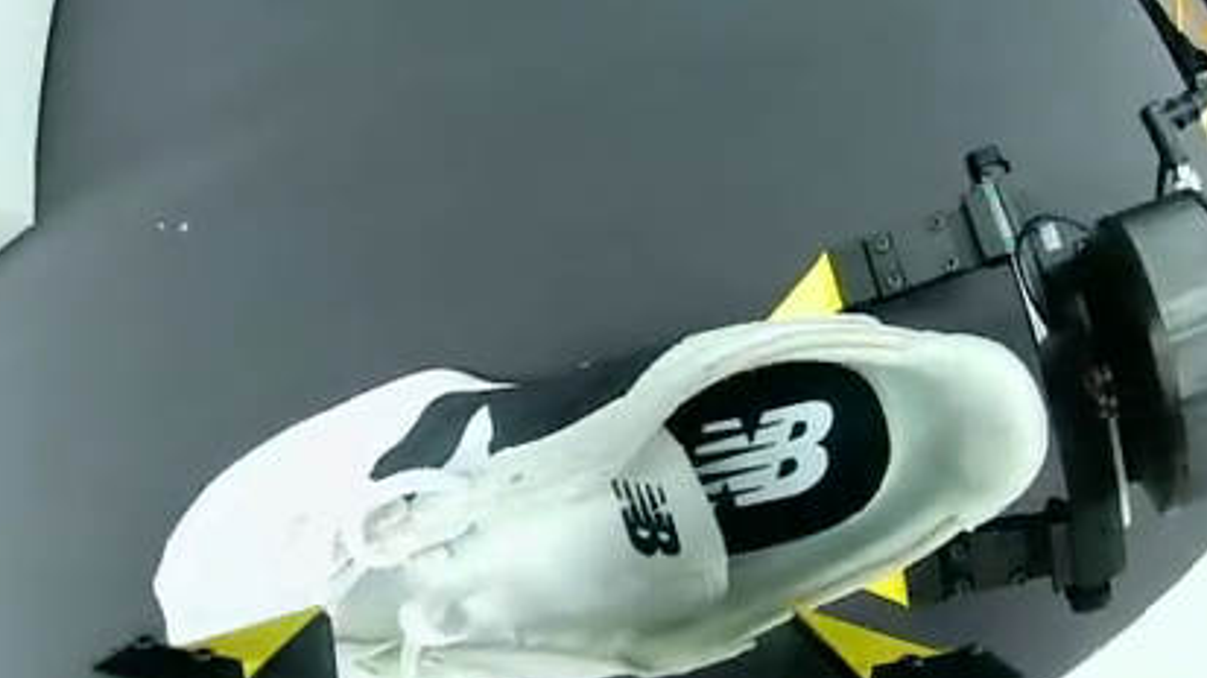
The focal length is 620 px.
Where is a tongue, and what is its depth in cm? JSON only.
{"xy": [626, 556], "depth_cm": 14.9}
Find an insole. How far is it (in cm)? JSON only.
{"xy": [787, 439], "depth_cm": 19.1}
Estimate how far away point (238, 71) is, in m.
0.244
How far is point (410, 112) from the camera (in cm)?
24.0
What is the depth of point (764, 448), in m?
0.192
